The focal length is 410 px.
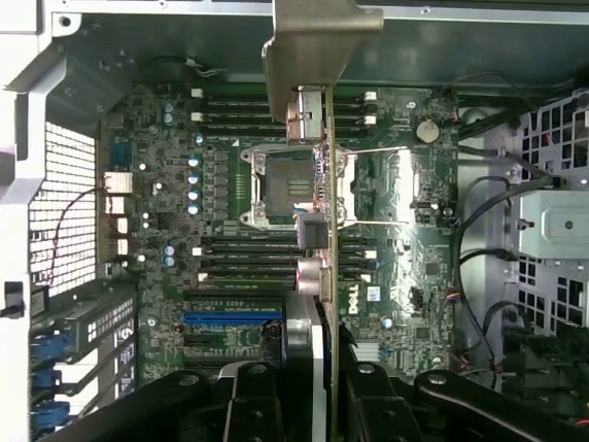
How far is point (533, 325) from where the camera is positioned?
354 mm

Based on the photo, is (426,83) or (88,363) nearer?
(88,363)

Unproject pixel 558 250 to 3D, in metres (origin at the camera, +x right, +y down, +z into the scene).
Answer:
(0.188, 0.021, 0.289)

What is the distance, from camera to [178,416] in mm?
92

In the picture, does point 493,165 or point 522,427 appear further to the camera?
point 493,165

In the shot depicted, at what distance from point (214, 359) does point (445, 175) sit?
263mm

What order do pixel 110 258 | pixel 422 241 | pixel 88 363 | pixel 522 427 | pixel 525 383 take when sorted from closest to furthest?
pixel 522 427 < pixel 88 363 < pixel 525 383 < pixel 110 258 < pixel 422 241

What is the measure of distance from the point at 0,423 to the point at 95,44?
220 mm

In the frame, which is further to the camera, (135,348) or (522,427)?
(135,348)

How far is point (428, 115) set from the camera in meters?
0.361

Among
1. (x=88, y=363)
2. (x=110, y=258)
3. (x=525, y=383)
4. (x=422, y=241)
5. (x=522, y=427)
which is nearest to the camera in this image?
(x=522, y=427)

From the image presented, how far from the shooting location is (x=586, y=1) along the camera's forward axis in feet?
0.706

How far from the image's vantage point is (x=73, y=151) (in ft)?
0.921

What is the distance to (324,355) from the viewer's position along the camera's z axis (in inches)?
4.72

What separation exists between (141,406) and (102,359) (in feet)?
0.765

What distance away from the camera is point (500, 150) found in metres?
0.375

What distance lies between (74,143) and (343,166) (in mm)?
210

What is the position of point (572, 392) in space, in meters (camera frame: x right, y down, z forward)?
(0.203, 0.125, 0.298)

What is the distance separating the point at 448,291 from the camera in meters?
0.367

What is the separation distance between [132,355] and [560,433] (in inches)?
13.41

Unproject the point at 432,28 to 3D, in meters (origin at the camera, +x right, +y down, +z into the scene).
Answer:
(0.078, -0.108, 0.226)

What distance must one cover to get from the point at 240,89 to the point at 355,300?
0.696 feet

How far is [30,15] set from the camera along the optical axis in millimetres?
201
